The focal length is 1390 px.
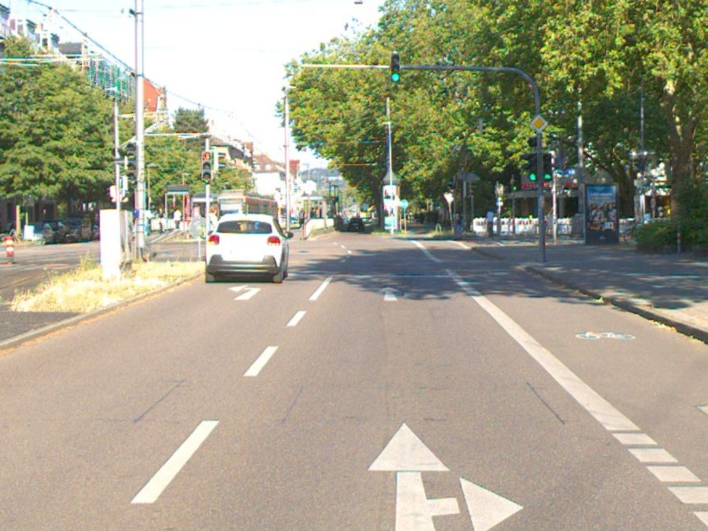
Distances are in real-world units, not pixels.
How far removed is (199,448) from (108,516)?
231cm

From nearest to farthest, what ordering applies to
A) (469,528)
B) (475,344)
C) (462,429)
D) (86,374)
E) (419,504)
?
(469,528), (419,504), (462,429), (86,374), (475,344)

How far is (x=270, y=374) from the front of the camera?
14531 millimetres

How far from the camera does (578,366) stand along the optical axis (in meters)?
15.2

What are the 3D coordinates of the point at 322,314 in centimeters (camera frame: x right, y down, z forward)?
(-51, 77, 2324)

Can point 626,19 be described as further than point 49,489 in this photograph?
Yes

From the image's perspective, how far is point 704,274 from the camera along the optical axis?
31907mm

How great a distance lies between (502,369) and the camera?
1491 cm

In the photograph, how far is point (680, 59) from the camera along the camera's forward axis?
52.5 m

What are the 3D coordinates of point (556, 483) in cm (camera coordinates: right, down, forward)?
(125, 128, 859)

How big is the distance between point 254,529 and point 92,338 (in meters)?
11.9

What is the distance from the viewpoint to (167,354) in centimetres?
1667

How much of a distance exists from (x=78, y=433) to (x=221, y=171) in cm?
3138

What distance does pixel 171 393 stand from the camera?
42.5 feet

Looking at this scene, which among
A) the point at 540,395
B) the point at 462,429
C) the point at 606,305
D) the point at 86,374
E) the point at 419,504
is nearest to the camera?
the point at 419,504

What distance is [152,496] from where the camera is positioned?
26.6 ft

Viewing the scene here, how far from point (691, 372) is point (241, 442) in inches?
251

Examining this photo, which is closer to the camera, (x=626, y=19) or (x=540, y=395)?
(x=540, y=395)

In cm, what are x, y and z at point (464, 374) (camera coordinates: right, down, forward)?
(115, 109, 1458)

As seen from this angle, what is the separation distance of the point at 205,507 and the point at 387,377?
21.2ft

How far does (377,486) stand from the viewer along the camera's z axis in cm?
836

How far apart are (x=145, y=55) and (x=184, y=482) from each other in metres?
34.3

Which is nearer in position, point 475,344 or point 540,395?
point 540,395
